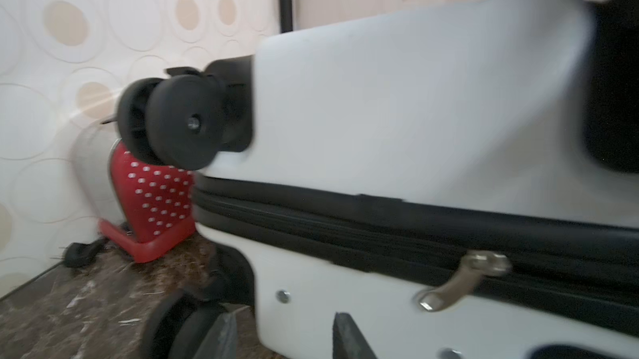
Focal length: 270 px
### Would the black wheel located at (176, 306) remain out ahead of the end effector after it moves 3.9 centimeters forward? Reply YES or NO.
YES.

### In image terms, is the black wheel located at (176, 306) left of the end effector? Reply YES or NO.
YES.

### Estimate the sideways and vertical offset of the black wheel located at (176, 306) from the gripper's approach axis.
8.1 centimeters left and 8.8 centimeters down.

